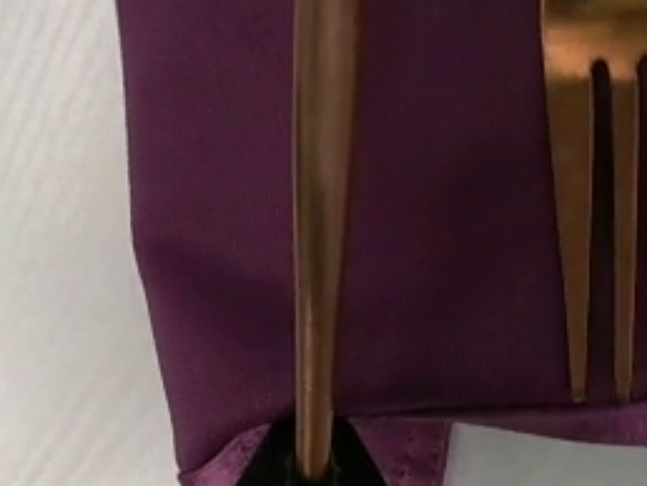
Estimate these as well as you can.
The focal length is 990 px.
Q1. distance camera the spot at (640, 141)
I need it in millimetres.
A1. 133 millimetres.

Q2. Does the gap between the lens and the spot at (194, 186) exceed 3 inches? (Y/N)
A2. Y.

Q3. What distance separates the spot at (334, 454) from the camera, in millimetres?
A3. 125 millimetres.

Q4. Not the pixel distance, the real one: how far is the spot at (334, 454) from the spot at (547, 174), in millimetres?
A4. 49 millimetres.

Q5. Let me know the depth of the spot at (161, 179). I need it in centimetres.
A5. 15.3 centimetres.

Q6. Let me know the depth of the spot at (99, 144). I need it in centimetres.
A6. 16.8 centimetres.

